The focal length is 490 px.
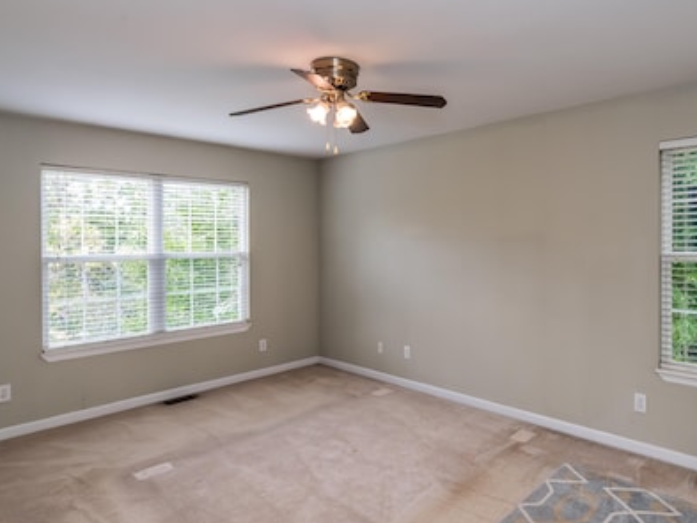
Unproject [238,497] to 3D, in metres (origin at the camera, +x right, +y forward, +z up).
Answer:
(-0.62, 2.97, -1.38)

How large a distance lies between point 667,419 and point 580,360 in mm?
681

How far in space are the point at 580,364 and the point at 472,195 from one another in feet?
5.55

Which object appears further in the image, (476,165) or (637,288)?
(476,165)

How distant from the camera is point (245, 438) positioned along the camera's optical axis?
383cm

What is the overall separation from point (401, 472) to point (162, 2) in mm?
2853

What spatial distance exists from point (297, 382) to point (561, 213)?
10.4ft

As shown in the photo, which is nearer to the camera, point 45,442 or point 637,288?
point 637,288

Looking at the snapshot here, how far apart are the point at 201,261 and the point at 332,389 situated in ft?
6.04

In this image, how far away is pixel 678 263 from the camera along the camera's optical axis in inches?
116

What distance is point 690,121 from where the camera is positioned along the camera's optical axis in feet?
9.23

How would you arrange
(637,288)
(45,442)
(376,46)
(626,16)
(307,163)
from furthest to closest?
(307,163), (45,442), (637,288), (376,46), (626,16)

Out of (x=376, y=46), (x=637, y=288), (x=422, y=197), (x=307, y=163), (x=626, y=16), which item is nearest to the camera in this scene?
(x=626, y=16)

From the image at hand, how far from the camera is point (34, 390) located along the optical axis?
13.9 feet

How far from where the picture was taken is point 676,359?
296cm

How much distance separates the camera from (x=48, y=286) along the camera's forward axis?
4.32 metres

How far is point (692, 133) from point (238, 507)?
355 cm

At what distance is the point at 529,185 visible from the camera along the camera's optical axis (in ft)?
12.3

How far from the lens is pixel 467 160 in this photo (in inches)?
167

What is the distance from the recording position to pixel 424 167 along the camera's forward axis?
4647 millimetres

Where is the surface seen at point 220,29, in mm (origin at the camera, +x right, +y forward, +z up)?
(-576, 2413, 1093)

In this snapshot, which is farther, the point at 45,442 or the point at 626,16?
the point at 45,442

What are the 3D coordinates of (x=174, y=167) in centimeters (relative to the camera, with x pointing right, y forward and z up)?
(-158, 488, 88)
